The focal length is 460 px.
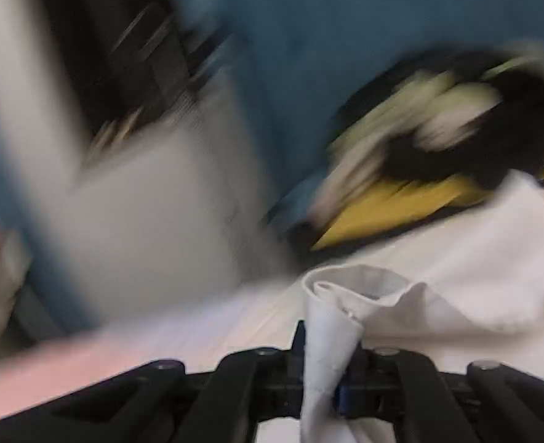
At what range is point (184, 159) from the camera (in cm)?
156.8

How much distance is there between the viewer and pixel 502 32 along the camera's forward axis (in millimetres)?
1239

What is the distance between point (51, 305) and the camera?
1733mm

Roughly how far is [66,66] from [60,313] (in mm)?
1000

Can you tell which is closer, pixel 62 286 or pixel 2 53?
pixel 2 53

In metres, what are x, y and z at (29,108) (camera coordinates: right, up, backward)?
(-0.968, 0.438, -1.593)

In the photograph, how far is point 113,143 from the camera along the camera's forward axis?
165.6cm

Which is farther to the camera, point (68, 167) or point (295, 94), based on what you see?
point (68, 167)

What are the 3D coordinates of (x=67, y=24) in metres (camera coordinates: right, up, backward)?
(-0.833, 0.769, -1.581)

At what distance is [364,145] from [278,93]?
0.376 m

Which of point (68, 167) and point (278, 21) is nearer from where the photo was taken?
point (278, 21)

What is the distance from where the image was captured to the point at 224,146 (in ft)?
4.138

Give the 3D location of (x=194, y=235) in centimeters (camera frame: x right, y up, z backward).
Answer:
(-28.2, -5.0, -164.6)

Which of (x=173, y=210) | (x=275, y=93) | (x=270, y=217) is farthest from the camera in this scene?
(x=173, y=210)

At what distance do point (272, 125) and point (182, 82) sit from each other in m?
0.357

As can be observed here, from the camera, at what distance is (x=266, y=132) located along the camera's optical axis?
4.676 ft

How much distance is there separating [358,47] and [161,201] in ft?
2.824

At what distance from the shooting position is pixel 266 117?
4.633 ft

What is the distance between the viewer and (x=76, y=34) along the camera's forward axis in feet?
5.227

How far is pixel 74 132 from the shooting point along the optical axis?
168.5 centimetres

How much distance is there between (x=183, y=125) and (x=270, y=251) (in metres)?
0.420

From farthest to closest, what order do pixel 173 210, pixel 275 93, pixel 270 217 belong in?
pixel 173 210 > pixel 275 93 > pixel 270 217

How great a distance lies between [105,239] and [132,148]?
1.262 feet
